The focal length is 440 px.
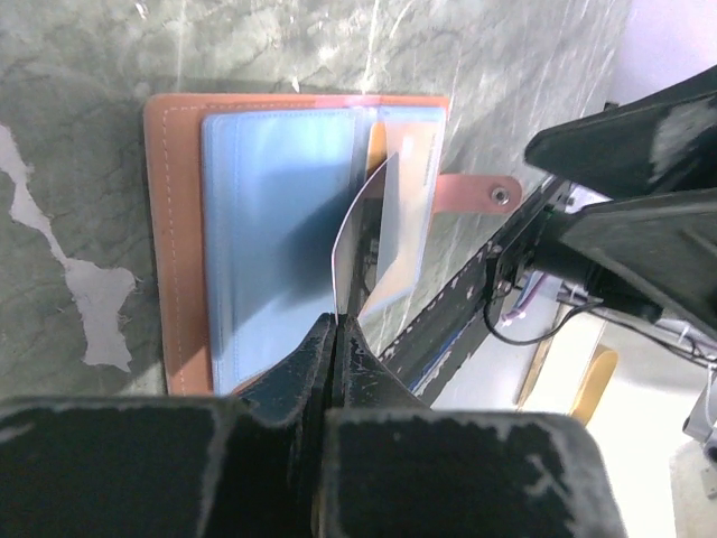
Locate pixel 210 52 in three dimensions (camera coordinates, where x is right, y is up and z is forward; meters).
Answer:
(-0.039, 0.058, 0.116)

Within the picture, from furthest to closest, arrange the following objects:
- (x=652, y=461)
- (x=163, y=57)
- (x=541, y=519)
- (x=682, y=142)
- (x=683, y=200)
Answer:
(x=652, y=461) > (x=682, y=142) > (x=683, y=200) > (x=163, y=57) > (x=541, y=519)

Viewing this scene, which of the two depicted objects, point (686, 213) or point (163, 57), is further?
point (686, 213)

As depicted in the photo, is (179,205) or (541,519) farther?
(179,205)

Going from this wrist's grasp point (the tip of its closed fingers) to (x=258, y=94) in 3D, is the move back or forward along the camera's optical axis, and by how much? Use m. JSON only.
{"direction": "back", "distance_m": 0.020}

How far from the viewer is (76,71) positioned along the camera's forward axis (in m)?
0.094

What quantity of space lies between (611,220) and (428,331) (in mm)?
186

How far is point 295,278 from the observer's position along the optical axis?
0.532 ft

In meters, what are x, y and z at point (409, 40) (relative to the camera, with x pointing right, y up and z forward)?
(0.022, 0.097, 0.182)

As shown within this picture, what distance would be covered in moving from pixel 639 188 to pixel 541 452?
0.653 feet

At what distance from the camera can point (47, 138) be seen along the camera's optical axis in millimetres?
94

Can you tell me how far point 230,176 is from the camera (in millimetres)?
123

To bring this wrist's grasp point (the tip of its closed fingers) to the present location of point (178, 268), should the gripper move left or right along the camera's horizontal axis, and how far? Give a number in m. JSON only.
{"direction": "left", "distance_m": 0.052}

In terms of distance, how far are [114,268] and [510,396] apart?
728 millimetres

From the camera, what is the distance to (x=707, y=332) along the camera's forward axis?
156 millimetres

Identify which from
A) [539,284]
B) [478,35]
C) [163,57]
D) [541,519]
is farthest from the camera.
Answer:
[539,284]

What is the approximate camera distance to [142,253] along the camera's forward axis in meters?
0.121

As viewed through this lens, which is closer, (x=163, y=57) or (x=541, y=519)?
(x=541, y=519)

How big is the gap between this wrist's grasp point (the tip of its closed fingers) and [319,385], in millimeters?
62

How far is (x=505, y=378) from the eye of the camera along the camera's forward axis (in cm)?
63.5

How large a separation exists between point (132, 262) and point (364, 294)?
97 mm

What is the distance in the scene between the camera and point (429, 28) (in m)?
0.191

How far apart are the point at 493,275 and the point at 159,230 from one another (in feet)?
0.989

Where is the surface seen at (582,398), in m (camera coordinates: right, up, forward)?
(0.464, -0.261, 0.898)

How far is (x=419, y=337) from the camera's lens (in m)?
0.302

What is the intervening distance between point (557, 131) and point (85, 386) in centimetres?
18.4

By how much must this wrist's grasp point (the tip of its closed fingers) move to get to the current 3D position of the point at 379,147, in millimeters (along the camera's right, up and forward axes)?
(8, 69, 27)
